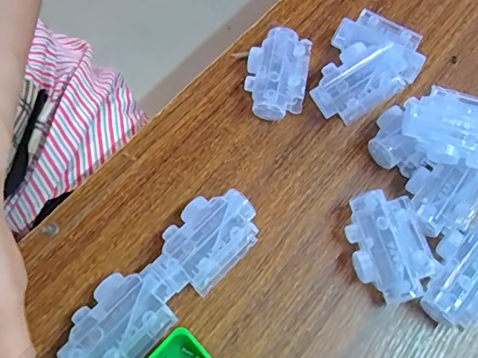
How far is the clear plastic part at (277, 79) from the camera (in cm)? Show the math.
Edge pixels: (282, 26), (269, 121)
Actual size ≈ 7.2 cm
Size in pixels = √((282 − 269)² + (121 − 26)²) = 96 px
Focal length ≈ 500 px
Depth = focal length × actual size / size in pixels = 500 × 7.2 / 96 = 37.5 cm
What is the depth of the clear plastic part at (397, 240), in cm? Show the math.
Edge pixels: (362, 193), (412, 299)
Actual size ≈ 7.7 cm
Size in pixels = √((412 − 362)² + (299 − 193)²) = 117 px
Depth = focal length × actual size / size in pixels = 500 × 7.7 / 117 = 32.9 cm
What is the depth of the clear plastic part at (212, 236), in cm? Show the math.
Edge pixels: (249, 201), (171, 285)
Actual size ≈ 7.4 cm
Size in pixels = √((249 − 171)² + (285 − 201)²) = 115 px
Depth = focal length × actual size / size in pixels = 500 × 7.4 / 115 = 32.2 cm
